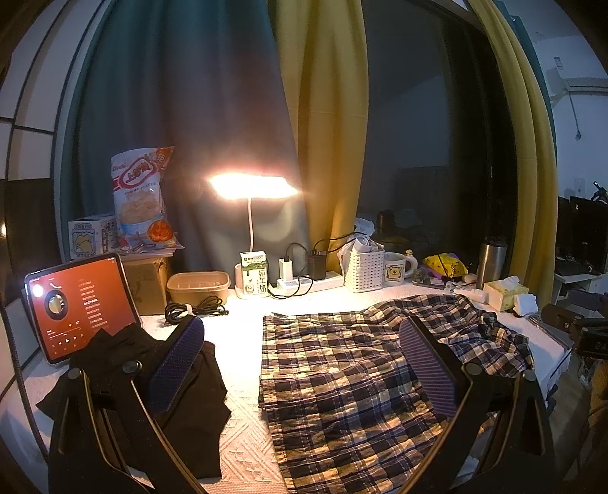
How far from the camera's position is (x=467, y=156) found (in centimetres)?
90.4

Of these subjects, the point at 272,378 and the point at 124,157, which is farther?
the point at 124,157

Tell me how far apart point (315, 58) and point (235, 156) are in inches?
13.78

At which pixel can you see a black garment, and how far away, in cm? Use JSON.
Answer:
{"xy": [195, 413], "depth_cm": 22.7}

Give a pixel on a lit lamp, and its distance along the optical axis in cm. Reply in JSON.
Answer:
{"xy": [251, 186], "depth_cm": 49.4}

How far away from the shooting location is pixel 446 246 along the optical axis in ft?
3.10

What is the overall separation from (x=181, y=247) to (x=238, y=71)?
0.49 meters

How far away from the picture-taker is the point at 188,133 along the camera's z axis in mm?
486

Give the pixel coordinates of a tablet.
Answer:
(76, 300)

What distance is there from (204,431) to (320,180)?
60.6 centimetres

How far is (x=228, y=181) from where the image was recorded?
463mm

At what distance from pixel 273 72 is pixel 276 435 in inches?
26.34

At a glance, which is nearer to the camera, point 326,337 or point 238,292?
point 326,337

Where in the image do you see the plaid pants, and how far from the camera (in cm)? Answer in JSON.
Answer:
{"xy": [342, 372], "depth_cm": 28.8}

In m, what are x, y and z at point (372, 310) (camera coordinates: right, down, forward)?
(0.157, 0.134, 0.501)

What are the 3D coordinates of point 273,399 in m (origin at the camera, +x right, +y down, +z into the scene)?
(-0.037, 0.184, 0.246)

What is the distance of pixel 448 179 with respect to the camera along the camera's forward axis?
91.4 cm

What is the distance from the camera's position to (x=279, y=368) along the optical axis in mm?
341

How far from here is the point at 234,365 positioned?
0.34 m

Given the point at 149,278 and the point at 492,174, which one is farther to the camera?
the point at 492,174

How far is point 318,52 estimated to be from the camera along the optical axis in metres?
0.45

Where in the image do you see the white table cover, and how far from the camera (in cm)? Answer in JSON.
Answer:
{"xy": [243, 437], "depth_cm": 20.9}
